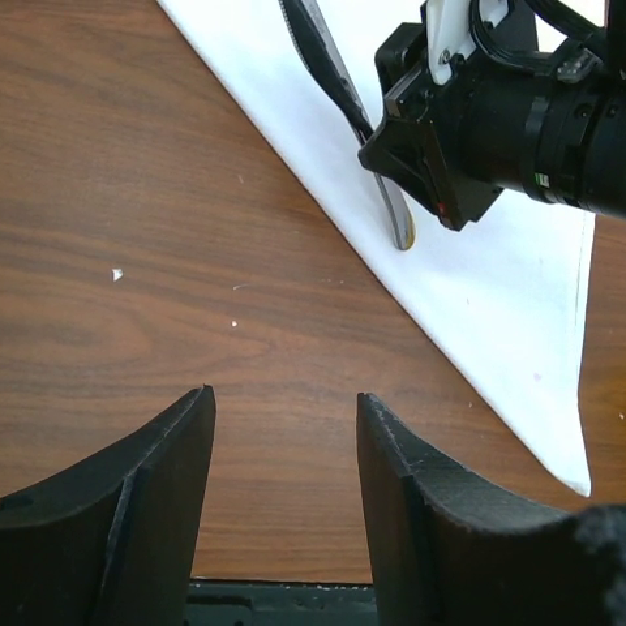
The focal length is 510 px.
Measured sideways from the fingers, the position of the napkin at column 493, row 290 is 15.6 cm right.
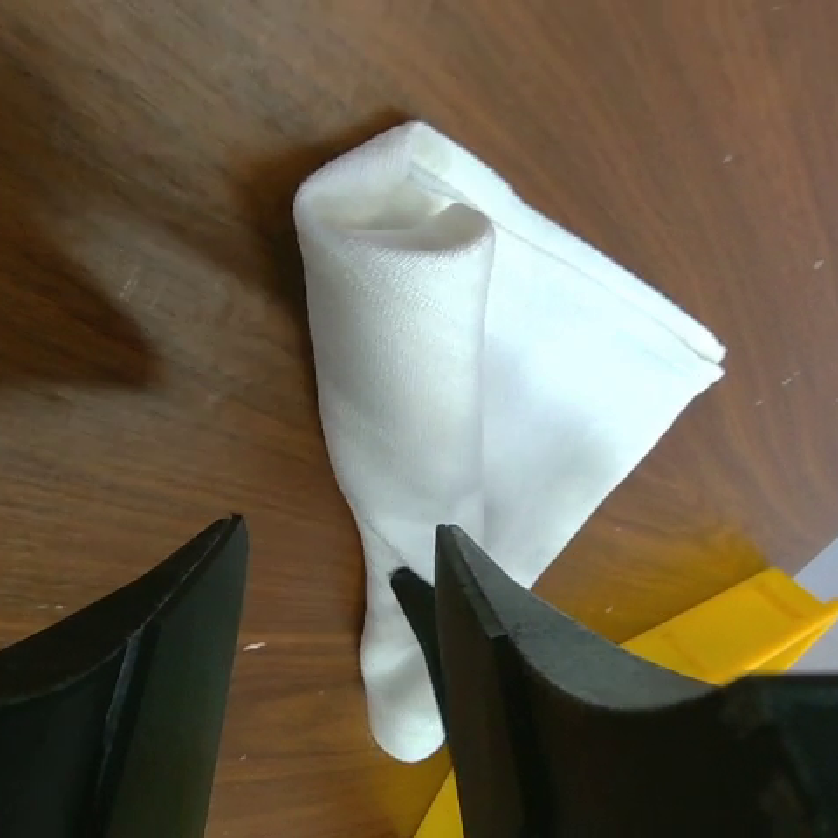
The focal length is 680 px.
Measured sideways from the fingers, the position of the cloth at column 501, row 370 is 4.9 cm right.
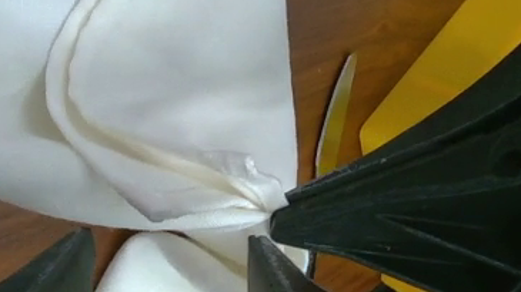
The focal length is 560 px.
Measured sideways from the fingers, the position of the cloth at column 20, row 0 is 4.8 cm left.
